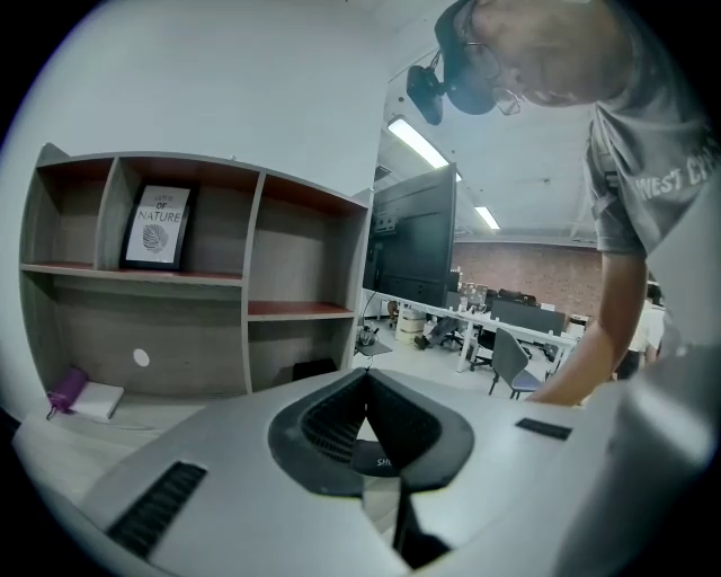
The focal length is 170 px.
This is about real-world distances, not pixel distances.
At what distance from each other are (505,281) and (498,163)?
3.014 m

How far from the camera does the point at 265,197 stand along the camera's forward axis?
0.365 meters

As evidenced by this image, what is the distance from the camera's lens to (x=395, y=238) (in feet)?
3.119

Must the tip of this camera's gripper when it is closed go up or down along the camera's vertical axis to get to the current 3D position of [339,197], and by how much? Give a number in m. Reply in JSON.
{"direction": "up", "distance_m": 0.257}

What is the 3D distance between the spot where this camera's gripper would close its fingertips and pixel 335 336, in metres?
0.411

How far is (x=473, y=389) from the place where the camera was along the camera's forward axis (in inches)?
61.90

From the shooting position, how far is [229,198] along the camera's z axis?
317 millimetres

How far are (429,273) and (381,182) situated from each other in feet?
8.831

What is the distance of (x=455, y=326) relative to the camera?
8.735 ft

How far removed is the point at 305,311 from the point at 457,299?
220.2 centimetres

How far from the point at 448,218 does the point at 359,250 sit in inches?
20.78

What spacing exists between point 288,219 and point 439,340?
2973 millimetres

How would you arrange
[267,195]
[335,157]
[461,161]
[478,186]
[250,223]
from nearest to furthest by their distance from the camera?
[250,223] < [267,195] < [335,157] < [461,161] < [478,186]

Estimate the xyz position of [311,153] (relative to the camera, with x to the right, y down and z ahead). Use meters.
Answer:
(-0.149, -0.390, 0.411)

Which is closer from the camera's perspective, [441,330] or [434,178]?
[434,178]

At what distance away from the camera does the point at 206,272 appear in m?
0.297

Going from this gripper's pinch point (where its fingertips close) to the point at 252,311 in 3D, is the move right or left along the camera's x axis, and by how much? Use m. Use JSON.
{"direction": "left", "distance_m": 0.230}

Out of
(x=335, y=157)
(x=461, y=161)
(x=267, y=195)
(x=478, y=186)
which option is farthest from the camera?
(x=478, y=186)

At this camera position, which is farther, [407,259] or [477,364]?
[477,364]

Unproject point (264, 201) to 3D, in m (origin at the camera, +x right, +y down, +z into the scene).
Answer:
(-0.246, -0.216, 0.366)

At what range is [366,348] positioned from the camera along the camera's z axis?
108.3 cm

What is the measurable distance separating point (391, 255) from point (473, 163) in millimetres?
2336

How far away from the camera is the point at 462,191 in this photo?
2.451 m

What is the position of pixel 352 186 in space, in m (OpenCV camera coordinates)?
(-0.034, -0.330, 0.509)

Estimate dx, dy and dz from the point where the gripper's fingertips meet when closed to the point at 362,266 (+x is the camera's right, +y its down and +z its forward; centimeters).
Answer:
(-0.9, -10.6, 32.2)

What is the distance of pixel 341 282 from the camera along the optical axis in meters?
0.486
